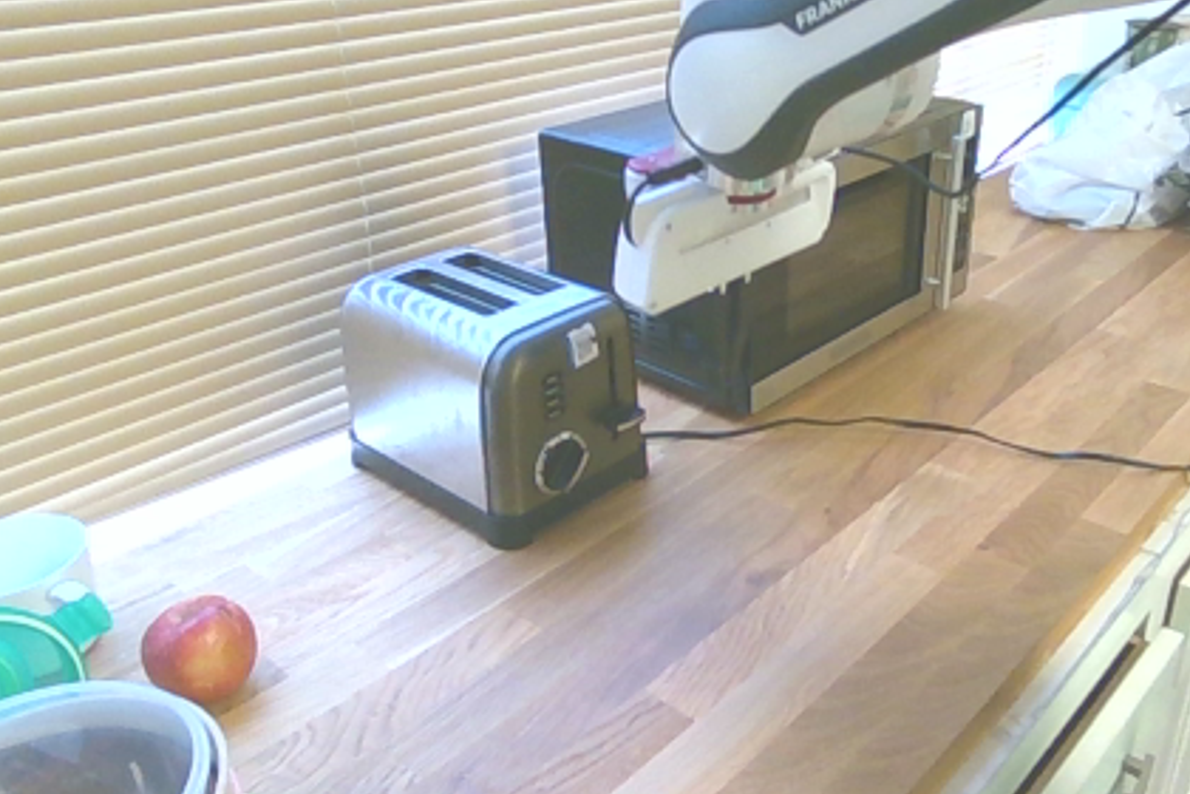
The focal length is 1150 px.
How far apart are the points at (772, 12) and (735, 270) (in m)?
0.261
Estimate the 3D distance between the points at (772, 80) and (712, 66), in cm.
3.6
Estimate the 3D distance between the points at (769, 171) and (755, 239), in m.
0.194
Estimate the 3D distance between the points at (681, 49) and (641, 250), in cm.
16.1
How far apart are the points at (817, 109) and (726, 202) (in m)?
0.198
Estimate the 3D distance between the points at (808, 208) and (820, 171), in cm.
3.5
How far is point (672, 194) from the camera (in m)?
0.760
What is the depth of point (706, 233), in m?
0.786
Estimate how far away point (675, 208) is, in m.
0.749
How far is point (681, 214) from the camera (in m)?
0.753
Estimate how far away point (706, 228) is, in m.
0.783
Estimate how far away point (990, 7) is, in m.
0.520
